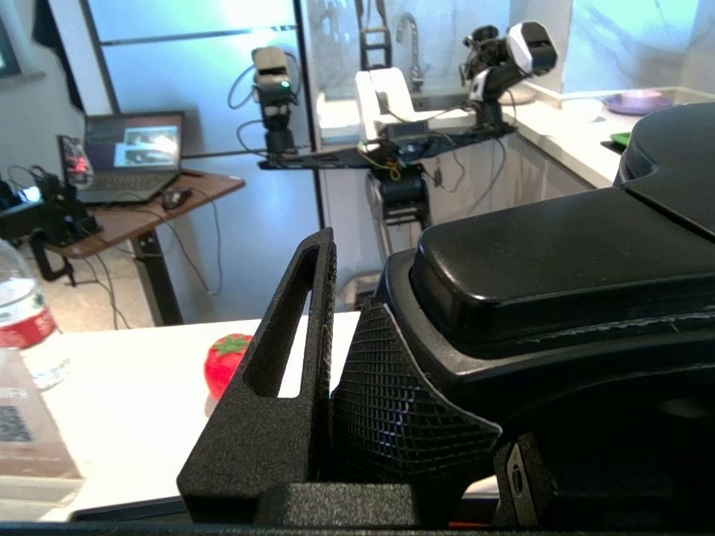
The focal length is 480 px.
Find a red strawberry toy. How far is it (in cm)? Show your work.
Pixel: (226, 352)
Opposite edges: (208, 386), (236, 333)
Size in the image = √((236 - 208)² + (386 - 333)²) = 60 px
True size ≈ 6.2 cm
Depth = focal length · true size / size in the image = 480 · 6.2 / 60 = 49.6 cm
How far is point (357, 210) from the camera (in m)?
1.823
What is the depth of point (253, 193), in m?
1.762
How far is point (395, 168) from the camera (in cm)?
139.7
